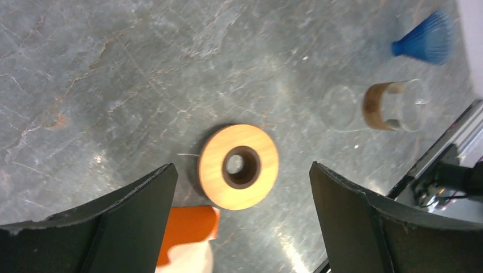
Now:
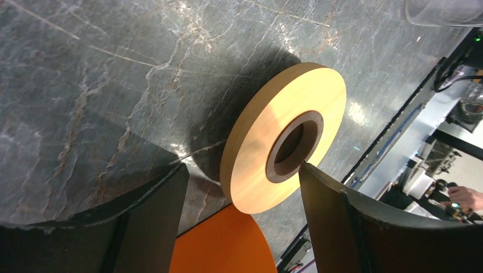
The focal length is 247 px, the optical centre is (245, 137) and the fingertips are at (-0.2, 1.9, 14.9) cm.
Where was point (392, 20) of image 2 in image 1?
[317, 126]
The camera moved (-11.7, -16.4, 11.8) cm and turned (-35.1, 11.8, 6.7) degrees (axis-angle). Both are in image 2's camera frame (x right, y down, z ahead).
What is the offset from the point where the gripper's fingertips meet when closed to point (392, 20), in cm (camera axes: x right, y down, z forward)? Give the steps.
Match in image 1: (317, 126)
Lens distortion: small
With the camera's turn undone = (317, 126) rotated by (35.1, -11.8, -6.7) degrees = (262, -57)
Parallax in x = 262 − 392 = -130 px
Pixels from centre = 262 − 245 = 17 px
Depth = (focal length × move right − pixels from centre × move ahead) ÷ parallax = (247 × (-11.7) − 17 × 11.8) ÷ (-130) = (-2889.9 − 200.6) ÷ (-130) = -3090.5 ÷ (-130) = 23.8 cm
Right of the camera ≈ 14.3 cm
Down from the camera ≈ -11.4 cm
Offset = (right, down, depth) − fingertips = (14.3, -11.4, 23.8) − (-0.2, 1.9, 14.9) = (14.5, -13.3, 8.9) cm
Between the fingers? no
